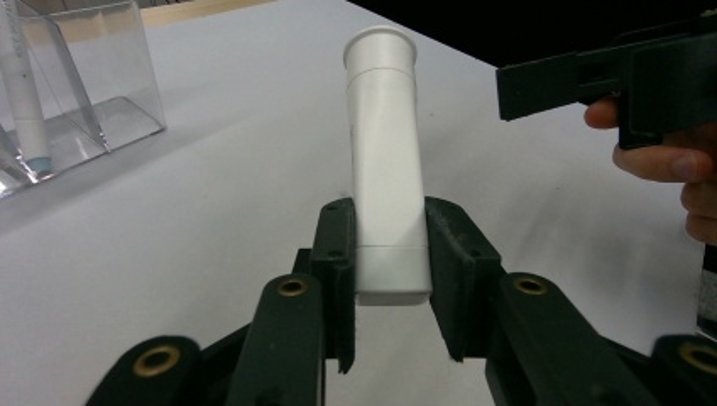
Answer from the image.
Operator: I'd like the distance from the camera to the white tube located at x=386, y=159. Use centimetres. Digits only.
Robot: 9.5
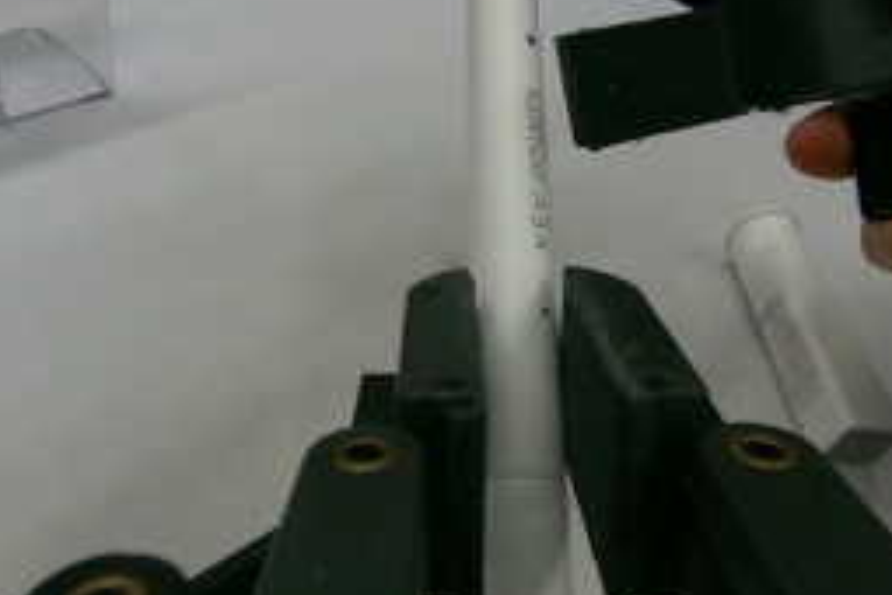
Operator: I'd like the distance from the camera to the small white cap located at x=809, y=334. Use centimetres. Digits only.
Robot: 22.8
